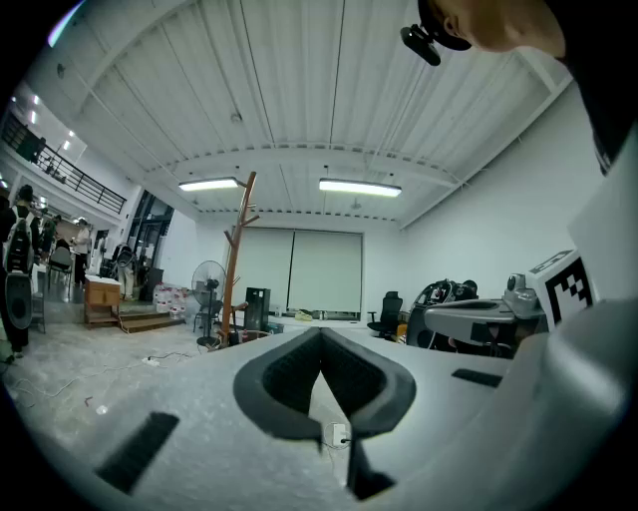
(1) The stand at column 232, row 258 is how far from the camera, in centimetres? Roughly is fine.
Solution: 60 centimetres
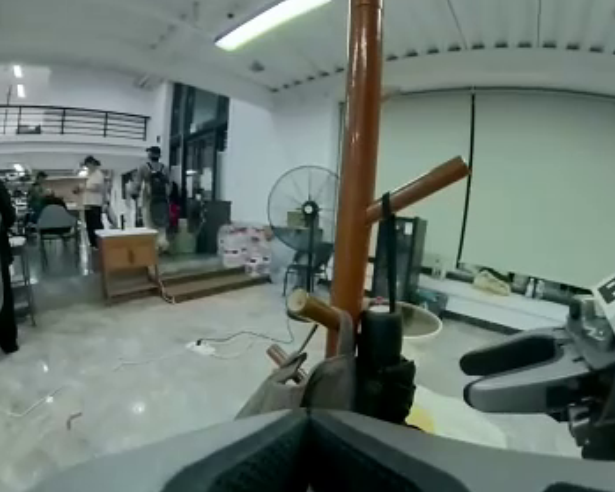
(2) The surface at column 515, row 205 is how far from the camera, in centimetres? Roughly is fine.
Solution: 240 centimetres
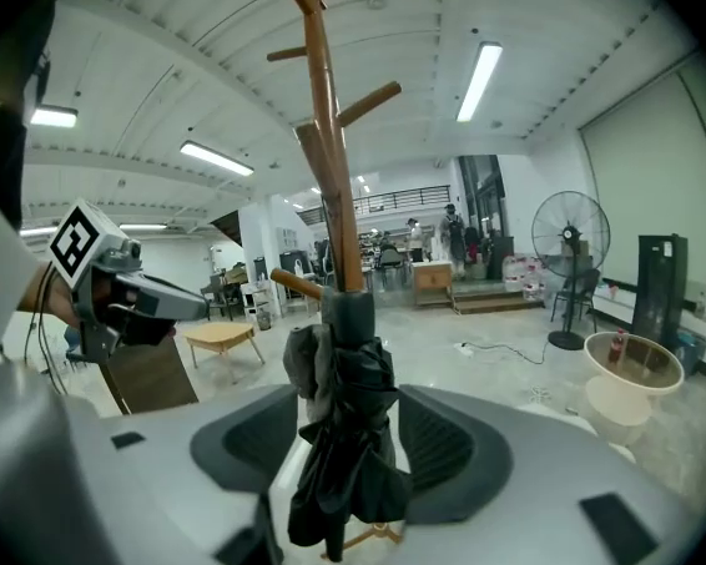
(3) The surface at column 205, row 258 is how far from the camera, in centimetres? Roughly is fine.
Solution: 528 centimetres
